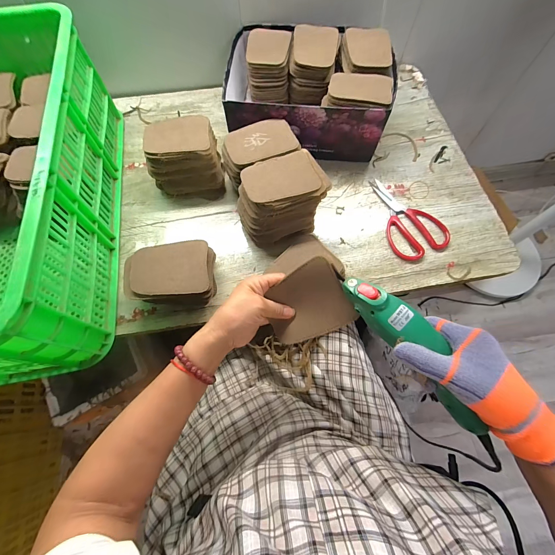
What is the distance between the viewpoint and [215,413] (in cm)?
44.2

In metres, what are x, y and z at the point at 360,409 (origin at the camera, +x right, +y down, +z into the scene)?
(0.133, 0.212, 0.446)

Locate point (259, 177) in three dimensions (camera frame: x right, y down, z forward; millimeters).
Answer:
(-30, -164, 456)

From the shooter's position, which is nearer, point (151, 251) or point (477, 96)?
point (151, 251)

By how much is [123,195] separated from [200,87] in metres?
0.378

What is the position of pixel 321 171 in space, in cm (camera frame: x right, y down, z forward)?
(7.3, -17.8, 46.6)

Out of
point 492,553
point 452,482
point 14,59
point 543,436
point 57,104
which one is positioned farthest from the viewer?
point 14,59

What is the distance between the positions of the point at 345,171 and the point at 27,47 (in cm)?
66.9

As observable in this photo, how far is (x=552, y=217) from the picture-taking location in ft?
2.892

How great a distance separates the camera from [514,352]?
0.966 meters

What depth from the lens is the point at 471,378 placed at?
0.246 metres

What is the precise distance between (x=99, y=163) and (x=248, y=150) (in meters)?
0.279

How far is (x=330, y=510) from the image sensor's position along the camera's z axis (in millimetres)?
218

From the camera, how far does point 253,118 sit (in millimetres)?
523

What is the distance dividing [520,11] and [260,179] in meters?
0.876

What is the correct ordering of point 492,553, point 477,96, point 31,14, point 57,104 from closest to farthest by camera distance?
point 492,553, point 57,104, point 31,14, point 477,96

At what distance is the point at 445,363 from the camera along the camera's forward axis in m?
0.256

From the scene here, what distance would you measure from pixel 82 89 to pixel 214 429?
0.632 meters

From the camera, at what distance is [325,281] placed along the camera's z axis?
0.329 metres

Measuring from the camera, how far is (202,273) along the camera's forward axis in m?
0.429

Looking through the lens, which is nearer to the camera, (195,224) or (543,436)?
(543,436)

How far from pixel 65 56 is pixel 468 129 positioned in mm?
1154

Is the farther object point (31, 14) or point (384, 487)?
point (31, 14)
